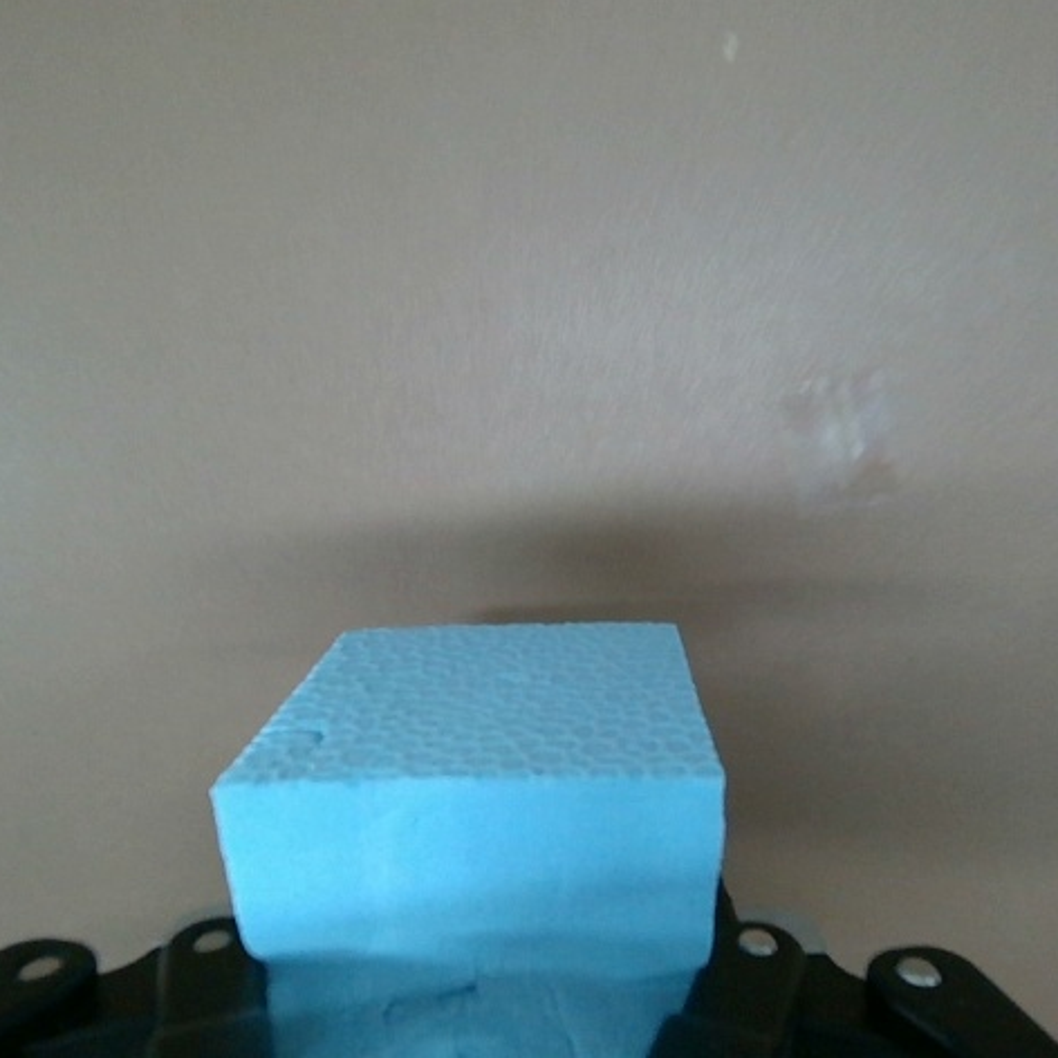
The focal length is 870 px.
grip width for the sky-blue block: 2.4 inches
